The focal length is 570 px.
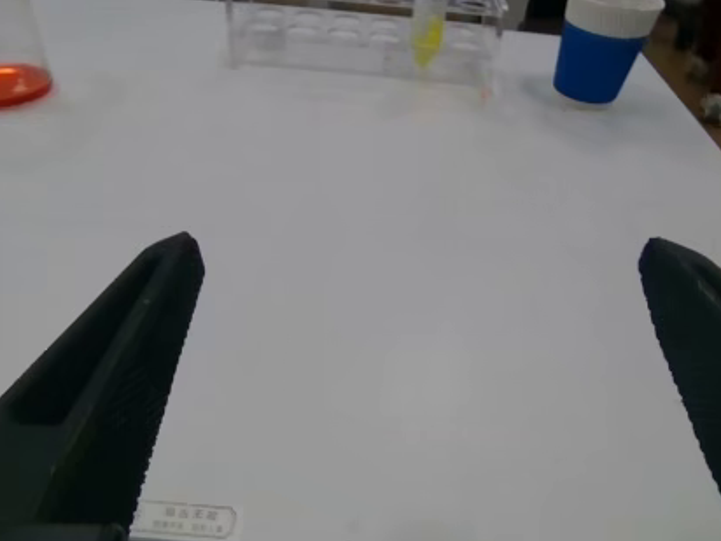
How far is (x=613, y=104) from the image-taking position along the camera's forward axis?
0.51 metres

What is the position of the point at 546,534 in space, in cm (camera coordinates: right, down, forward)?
(7.5, 10.5, 22.1)

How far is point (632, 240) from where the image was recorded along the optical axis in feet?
1.21

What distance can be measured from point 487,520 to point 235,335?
147 millimetres

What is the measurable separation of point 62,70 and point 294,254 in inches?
12.20

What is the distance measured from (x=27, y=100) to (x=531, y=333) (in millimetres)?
412

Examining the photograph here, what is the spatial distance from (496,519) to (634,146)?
35.3 centimetres

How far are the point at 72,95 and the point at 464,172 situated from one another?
317 mm

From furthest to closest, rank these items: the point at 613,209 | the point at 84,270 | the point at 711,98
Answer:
the point at 711,98 > the point at 613,209 > the point at 84,270

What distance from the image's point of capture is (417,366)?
0.921ft

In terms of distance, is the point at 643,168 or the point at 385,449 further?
the point at 643,168

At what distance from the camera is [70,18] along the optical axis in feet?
1.89

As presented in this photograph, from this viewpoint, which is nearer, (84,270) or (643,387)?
(643,387)

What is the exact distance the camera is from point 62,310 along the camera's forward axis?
0.29 meters

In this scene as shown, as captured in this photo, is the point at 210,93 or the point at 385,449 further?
the point at 210,93

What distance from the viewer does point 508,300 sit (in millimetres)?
319

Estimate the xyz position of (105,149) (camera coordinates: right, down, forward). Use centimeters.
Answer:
(-17.9, -8.5, 40.6)

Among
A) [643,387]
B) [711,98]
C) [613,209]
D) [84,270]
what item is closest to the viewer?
[643,387]

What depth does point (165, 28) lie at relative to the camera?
0.57 metres

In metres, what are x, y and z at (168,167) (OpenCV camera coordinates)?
(-0.131, -0.071, 0.395)

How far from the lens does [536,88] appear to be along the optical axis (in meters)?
0.53

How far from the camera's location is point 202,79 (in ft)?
1.62

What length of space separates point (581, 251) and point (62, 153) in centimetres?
35.6
